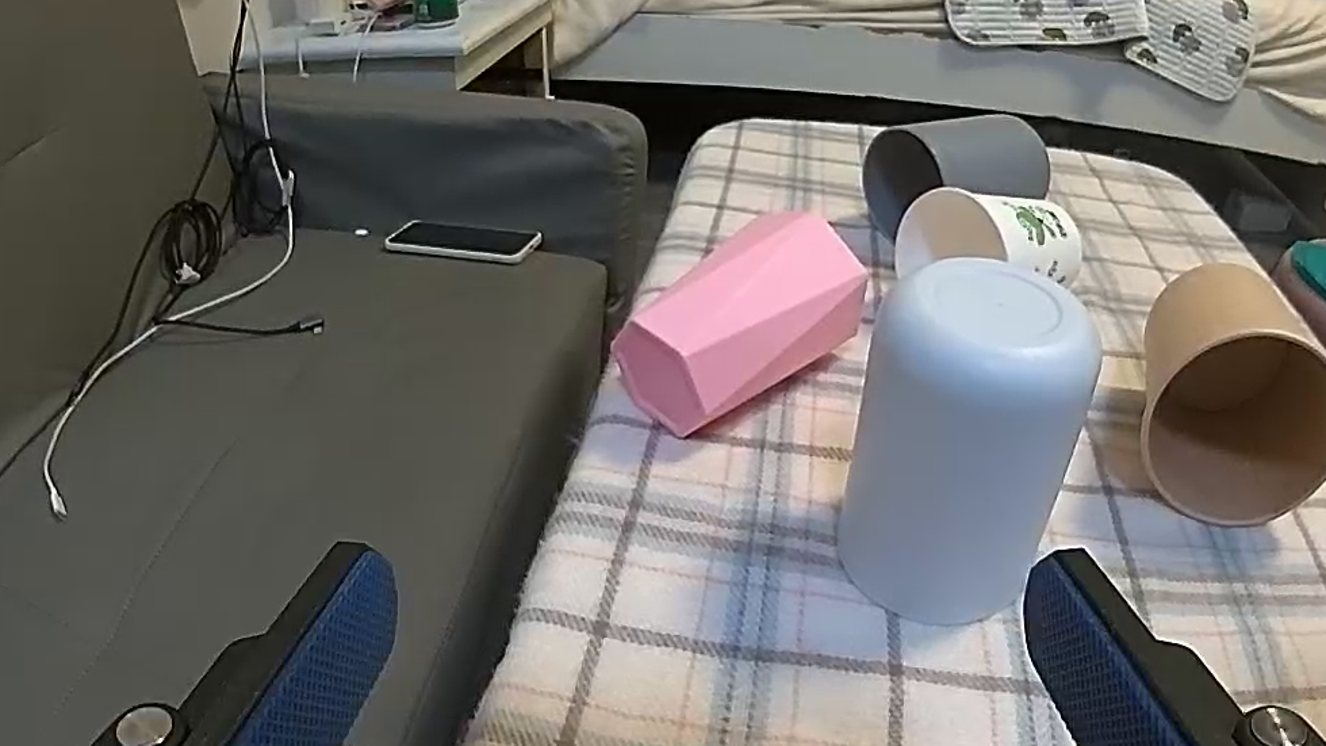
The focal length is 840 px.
Input: If the picture were reflected across its vertical centre line, is the pink faceted cup seen at (740,326) then to the left or right of the phone?
Output: left
Input: Would the pink faceted cup seen at (740,326) need a longer hook than the phone to pull it in to the camera?
Output: no
Input: Cropping steadily from the right border, which object starts losing pixels first: the pale grey cup seen at (964,435) or the phone?
Output: the pale grey cup
Input: An instruction says 'move ___ from the pink faceted cup seen at (740,326) to reach the brown paper cup seen at (1241,394)' in the camera's view. Which word would make it wrong, right or left?
Output: left
Input: Moving your eyes upward from the bottom of the picture, which do you hit first: the brown paper cup seen at (1241,394) or the phone?
Output: the brown paper cup
Input: When passing the brown paper cup seen at (1241,394) over to the pale grey cup seen at (964,435), does the object travel leftward in the photo?
Output: yes
